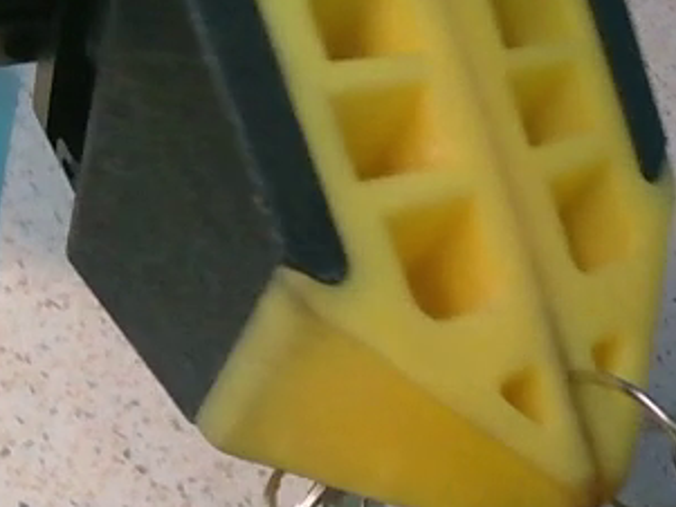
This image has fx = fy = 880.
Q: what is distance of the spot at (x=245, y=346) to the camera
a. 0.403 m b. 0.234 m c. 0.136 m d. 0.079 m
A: d. 0.079 m
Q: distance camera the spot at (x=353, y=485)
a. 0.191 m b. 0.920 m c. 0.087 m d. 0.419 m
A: c. 0.087 m
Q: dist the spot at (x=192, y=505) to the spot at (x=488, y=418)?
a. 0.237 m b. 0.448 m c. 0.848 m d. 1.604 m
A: a. 0.237 m
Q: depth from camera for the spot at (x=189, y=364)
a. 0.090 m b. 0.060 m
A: a. 0.090 m
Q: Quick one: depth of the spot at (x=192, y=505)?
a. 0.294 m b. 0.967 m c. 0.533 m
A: a. 0.294 m
